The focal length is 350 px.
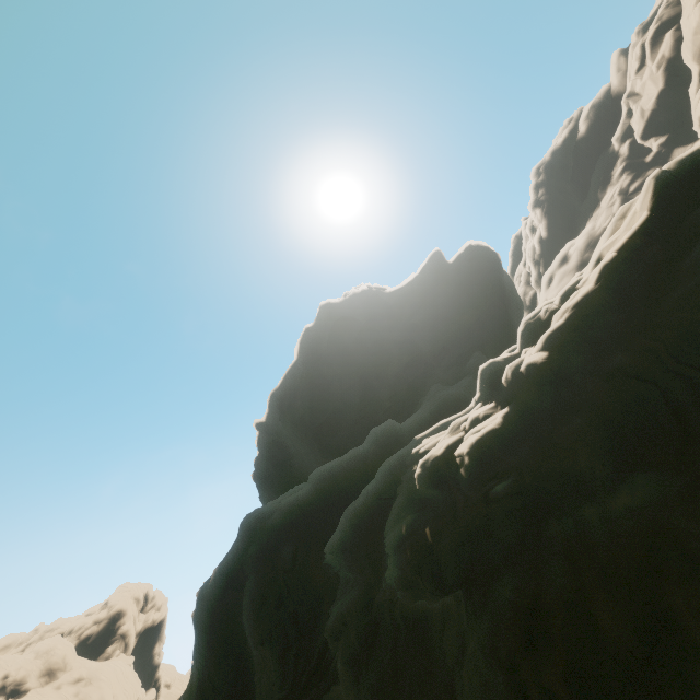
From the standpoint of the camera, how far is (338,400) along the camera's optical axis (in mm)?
41188

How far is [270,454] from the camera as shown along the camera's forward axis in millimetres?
51594

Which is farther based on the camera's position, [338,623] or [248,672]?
[248,672]

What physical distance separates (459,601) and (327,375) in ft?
103

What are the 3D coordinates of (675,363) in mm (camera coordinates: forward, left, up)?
(10273, -9551, -401)

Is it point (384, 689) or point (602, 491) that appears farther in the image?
point (384, 689)

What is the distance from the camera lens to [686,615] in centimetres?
761

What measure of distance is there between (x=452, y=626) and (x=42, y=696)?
111m

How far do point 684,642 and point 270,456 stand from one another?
4869cm

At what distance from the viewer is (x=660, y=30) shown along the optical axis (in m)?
52.2

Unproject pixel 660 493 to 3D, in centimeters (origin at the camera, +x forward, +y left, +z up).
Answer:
(968, -858, -398)

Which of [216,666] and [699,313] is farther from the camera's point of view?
[216,666]

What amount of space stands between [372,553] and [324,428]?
2332 cm

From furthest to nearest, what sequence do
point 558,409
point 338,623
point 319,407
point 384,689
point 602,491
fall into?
point 319,407
point 338,623
point 384,689
point 558,409
point 602,491

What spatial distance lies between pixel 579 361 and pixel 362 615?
14.3 m

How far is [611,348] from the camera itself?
10.9 metres

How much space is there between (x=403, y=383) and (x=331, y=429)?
381 inches

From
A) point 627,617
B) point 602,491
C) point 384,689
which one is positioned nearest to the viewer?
point 627,617

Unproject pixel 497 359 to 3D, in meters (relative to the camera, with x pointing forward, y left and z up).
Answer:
(15.21, -6.39, -0.40)

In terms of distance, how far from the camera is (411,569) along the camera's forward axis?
11.8m

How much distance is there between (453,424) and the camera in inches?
588

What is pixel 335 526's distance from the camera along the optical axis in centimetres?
2248

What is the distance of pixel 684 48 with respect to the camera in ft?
145
